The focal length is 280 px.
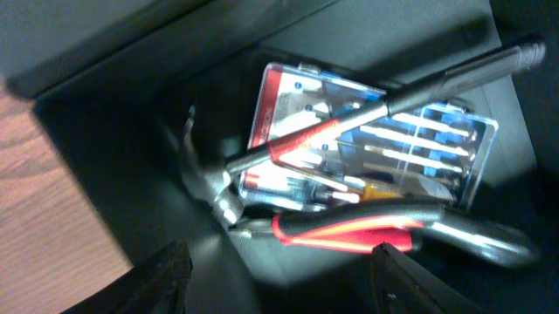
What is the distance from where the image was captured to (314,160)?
6.01 inches

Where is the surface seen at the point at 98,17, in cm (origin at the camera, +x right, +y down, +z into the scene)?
(-4.9, -3.7, 7.4)

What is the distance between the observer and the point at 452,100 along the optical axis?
16.0 cm

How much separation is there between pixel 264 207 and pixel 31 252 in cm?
13.5

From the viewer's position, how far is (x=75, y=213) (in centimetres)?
15.9

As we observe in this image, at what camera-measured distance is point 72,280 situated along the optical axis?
166 mm

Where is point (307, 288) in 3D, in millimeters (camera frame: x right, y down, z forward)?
(17, 83, 180)

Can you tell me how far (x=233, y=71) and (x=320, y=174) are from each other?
72mm

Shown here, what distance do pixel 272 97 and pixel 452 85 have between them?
8.7 cm

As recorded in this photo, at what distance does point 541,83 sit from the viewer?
0.146 metres

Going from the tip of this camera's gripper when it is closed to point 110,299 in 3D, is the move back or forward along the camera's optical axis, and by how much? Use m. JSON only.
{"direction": "back", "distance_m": 0.037}

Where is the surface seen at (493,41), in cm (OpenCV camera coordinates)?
(12.0, -6.6, 15.9)

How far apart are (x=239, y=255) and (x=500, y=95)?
0.181 m

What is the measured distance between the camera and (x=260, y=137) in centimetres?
15.0

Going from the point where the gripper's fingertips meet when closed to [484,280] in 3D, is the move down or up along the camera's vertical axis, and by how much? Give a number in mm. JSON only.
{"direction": "down", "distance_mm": 37}

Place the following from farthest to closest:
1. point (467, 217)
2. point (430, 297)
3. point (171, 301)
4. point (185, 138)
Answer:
point (185, 138), point (467, 217), point (171, 301), point (430, 297)

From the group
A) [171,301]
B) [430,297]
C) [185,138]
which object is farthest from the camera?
[185,138]

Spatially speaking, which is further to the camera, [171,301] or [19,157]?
[19,157]

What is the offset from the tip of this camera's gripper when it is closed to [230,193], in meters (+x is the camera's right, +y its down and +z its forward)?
(-0.027, -0.014, 0.057)

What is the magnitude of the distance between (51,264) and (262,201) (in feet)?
0.422

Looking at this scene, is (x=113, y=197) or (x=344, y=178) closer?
(x=113, y=197)

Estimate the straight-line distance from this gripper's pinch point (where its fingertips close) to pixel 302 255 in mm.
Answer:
86

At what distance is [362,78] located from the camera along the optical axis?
0.157m

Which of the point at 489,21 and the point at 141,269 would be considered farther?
the point at 489,21

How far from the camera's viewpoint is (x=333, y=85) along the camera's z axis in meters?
0.145

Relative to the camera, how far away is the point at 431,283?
6.5 cm

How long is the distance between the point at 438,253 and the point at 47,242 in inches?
9.23
